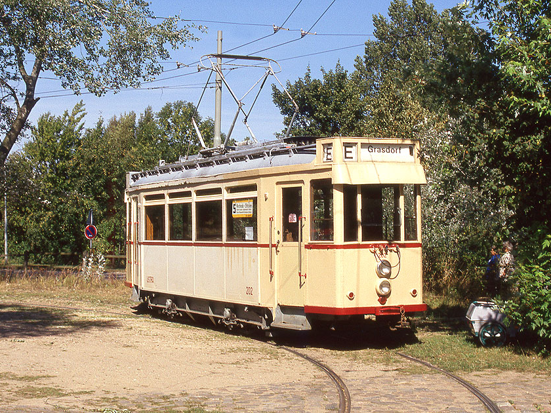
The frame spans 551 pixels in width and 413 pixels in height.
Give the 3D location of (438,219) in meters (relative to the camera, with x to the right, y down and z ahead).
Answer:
(4.40, 0.35, 20.05)

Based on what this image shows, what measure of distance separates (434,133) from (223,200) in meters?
9.57

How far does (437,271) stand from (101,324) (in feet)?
31.5

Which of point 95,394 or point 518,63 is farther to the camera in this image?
point 518,63

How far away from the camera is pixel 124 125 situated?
6451cm

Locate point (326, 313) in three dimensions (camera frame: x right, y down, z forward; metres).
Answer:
(0.78, 1.65, 11.40)

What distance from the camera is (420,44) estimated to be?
52464 millimetres

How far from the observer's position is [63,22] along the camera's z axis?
74.6ft

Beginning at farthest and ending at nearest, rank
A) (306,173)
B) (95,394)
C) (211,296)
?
(211,296), (306,173), (95,394)

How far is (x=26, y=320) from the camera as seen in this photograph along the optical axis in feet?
52.3

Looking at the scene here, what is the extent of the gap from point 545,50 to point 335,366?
5.27m

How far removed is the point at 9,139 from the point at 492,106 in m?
18.7

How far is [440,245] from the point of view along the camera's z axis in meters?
20.0

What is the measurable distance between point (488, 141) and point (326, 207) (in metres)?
2.67

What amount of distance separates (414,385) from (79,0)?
18.3 metres

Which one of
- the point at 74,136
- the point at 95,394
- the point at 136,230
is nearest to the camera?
the point at 95,394

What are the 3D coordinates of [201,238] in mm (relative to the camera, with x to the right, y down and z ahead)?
(-1456, 635, 14442)

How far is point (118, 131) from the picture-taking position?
5758cm

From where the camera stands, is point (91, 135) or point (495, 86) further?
point (91, 135)

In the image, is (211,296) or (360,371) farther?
(211,296)

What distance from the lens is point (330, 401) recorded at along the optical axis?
7998mm

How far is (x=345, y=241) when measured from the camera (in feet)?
37.6

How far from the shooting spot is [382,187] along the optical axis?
466 inches
